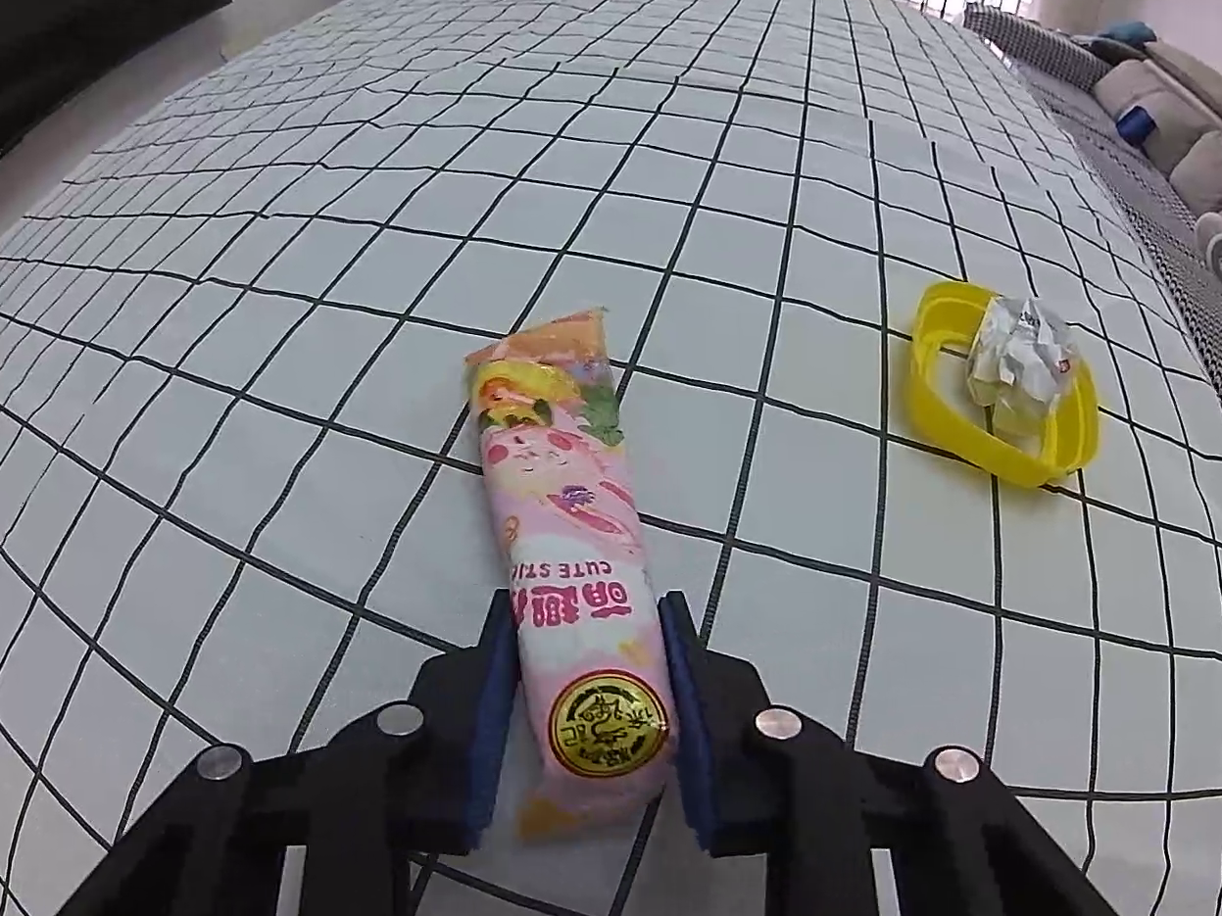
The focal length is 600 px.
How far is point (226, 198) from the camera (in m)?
0.250
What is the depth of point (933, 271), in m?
0.203
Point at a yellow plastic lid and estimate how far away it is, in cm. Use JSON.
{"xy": [950, 312], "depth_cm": 17.6}
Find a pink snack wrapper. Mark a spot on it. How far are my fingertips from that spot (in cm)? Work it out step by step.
Where the fingertips would meet: pixel (588, 614), depth ≈ 13.1 cm
Pink snack wrapper: pixel (541, 391), depth ≈ 14.3 cm
Forward = object depth - fingertip depth = 14.3 - 13.1 = 1.2 cm
Right of the fingertips ≈ -1.1 cm
Down from the fingertips ≈ -5.1 cm
Straight-line distance = √(forward² + right² + down²) = √(1.2² + (-1.1)² + (-5.1)²) = 5.4 cm
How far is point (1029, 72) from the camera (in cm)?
143.2
